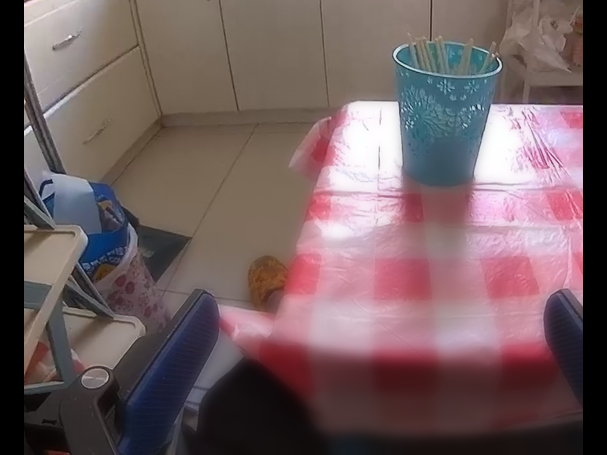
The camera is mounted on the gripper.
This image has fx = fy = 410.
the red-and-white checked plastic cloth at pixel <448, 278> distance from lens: 0.38 m
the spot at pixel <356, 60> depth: 1.32 m
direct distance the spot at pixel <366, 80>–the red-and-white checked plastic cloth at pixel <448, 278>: 1.14 m
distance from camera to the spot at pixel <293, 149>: 1.41 m
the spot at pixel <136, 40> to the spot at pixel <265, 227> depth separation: 0.25 m
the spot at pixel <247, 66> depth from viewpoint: 1.41 m
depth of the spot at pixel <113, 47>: 1.27 m
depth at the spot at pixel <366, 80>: 1.36 m
